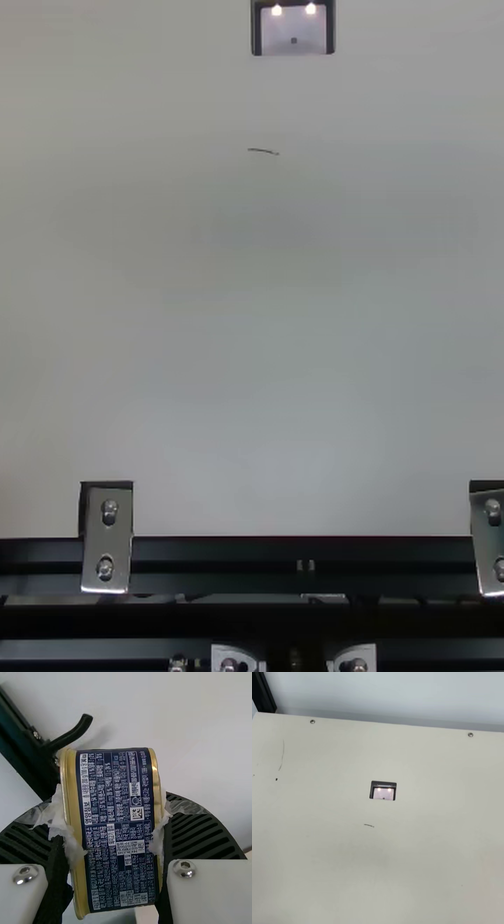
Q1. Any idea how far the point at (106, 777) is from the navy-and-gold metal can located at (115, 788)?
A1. roughly 7 mm

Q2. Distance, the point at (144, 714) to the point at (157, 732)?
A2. roughly 36 mm

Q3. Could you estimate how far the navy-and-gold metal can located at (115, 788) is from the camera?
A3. roughly 100 mm

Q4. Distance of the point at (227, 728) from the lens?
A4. roughly 336 mm

